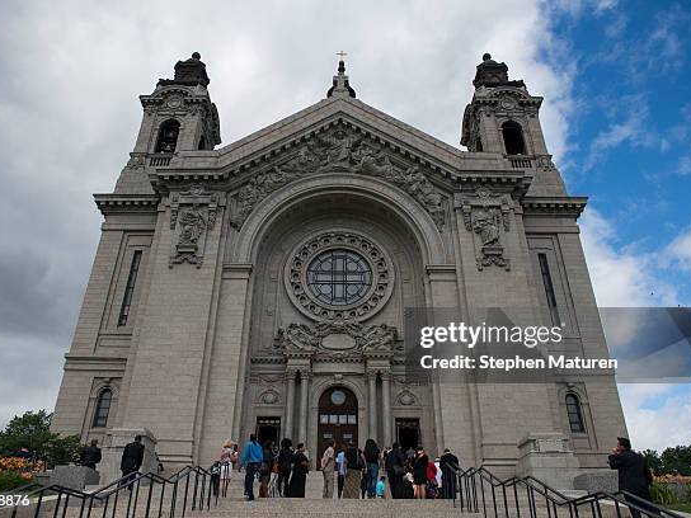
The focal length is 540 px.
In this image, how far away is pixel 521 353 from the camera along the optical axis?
21258 millimetres

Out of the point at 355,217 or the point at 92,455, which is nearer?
the point at 92,455

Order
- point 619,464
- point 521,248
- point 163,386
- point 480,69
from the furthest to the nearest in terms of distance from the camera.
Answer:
1. point 480,69
2. point 521,248
3. point 163,386
4. point 619,464

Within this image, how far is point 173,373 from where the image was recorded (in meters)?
20.4

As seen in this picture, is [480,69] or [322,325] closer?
[322,325]

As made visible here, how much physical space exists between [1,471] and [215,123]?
80.2 ft

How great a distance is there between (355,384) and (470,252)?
7.44 m

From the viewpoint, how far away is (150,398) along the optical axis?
65.2ft

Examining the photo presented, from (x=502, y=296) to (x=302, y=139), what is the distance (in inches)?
457

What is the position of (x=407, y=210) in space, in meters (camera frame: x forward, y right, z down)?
(24.68, 2.79, -2.22)

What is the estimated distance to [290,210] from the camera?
25.2 m

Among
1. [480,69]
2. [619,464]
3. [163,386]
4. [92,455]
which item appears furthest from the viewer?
[480,69]

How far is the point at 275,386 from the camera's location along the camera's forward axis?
889 inches

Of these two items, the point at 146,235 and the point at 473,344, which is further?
the point at 146,235

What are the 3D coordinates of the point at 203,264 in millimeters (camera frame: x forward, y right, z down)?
(22797, -5975, 240)

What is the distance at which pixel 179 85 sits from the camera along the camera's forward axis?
3235 centimetres

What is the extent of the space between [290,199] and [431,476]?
544 inches

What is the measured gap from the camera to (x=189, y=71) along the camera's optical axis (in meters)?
34.3

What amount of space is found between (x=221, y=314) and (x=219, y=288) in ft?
3.62

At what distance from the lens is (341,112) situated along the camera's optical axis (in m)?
26.1

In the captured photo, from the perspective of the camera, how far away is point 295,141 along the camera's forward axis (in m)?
25.6

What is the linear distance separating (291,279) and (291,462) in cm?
1101

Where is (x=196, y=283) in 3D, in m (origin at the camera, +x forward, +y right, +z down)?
(22.34, -6.17, 1.02)
